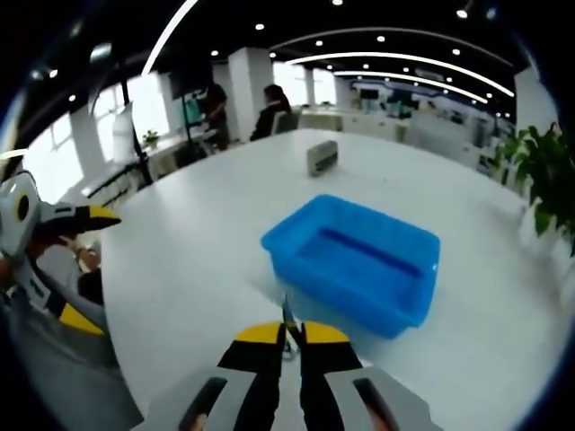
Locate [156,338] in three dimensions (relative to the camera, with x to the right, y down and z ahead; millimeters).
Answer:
(-151, 126, 149)

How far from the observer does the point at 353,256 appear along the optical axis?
23.1cm

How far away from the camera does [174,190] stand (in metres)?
0.478

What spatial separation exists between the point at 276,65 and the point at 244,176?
212.69 inches

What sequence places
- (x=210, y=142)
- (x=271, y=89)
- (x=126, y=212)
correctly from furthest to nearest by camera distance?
1. (x=210, y=142)
2. (x=271, y=89)
3. (x=126, y=212)

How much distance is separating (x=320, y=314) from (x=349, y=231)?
0.121 meters

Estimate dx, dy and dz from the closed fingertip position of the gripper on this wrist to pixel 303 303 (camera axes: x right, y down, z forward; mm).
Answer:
(10, 18, 64)

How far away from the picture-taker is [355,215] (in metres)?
0.235

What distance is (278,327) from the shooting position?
3.63 inches

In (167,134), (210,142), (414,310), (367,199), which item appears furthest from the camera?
(167,134)

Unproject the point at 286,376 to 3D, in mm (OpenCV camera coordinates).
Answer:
(-3, 129, 129)

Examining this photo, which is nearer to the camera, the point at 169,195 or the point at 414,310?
the point at 414,310

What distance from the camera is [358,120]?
221.6 centimetres

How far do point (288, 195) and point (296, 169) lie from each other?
149mm

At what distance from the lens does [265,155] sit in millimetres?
627

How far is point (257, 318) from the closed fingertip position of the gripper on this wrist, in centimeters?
7.2

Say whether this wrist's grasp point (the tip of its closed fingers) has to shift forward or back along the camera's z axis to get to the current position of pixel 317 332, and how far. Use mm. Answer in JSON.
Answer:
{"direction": "back", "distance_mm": 38}

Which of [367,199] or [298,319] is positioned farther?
[367,199]

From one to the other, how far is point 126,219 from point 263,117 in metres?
1.507

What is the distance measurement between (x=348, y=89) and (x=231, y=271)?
6.522 m

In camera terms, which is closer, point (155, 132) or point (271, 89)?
point (271, 89)

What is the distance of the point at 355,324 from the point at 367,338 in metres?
0.020

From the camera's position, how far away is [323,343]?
77 mm

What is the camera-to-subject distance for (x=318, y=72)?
4471mm

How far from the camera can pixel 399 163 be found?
1.687 feet

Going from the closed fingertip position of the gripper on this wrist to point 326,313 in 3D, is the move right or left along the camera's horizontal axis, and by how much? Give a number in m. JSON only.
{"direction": "right", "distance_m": 0.033}

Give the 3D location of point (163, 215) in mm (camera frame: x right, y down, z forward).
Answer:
(-287, -28, 366)
